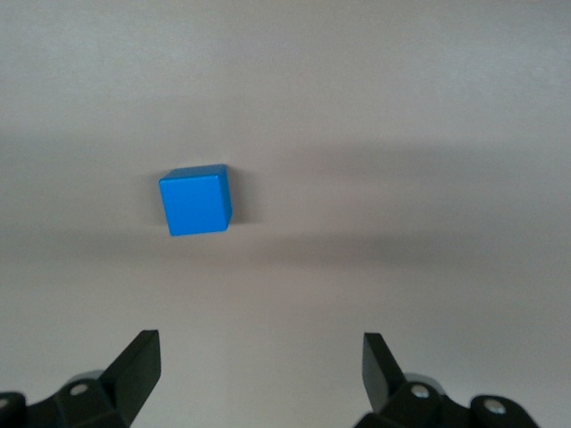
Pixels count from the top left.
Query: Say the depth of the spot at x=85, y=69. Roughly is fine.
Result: 29 centimetres
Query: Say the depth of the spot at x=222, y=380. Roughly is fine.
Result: 40 centimetres
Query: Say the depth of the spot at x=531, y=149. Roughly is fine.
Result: 33 centimetres
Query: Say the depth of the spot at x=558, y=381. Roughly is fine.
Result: 43 centimetres
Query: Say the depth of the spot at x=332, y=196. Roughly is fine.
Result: 34 centimetres
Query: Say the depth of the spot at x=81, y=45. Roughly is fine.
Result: 28 centimetres
